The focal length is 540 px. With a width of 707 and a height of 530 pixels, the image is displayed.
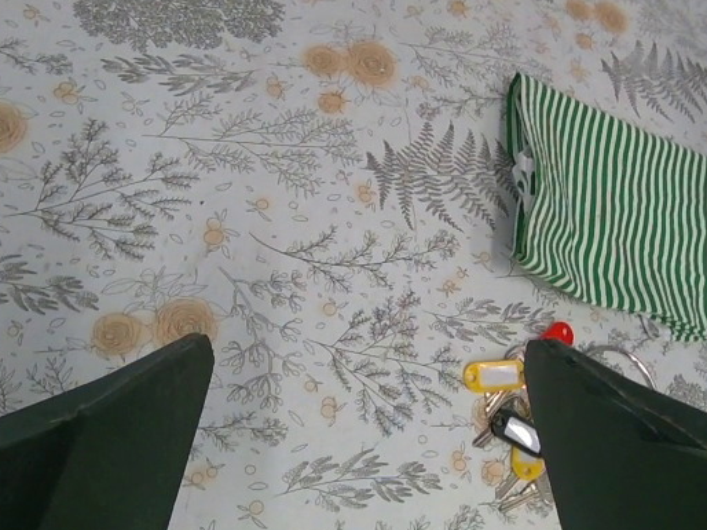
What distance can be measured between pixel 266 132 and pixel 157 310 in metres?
0.154

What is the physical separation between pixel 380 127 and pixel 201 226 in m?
0.164

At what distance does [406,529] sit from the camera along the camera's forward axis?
0.343 meters

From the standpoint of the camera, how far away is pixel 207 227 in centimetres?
37.4

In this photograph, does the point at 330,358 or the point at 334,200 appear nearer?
the point at 330,358

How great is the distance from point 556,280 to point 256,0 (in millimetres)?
329

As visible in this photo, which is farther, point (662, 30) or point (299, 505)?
point (662, 30)

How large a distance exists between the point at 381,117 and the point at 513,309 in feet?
0.614

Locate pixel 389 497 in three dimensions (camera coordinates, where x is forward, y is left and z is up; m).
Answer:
(0.347, -0.024, -0.153)

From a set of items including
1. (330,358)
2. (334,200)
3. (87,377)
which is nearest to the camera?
(87,377)

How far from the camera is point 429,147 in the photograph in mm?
442

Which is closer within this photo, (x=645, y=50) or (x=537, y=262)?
(x=537, y=262)

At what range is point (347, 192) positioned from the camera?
410 millimetres

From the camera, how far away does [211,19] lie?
426mm

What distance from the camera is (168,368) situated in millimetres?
119

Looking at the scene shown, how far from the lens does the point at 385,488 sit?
34.8 cm

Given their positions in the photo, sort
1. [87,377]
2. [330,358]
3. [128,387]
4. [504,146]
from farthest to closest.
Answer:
[504,146]
[330,358]
[87,377]
[128,387]

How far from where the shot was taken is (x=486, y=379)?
1.268 ft

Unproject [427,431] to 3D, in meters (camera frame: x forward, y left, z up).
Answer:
(0.367, -0.051, -0.116)

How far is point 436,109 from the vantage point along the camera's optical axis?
0.456 m

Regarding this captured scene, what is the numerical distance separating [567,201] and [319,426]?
27.2 centimetres

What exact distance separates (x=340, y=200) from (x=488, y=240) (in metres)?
0.124

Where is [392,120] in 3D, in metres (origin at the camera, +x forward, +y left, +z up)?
(0.441, -0.032, 0.118)
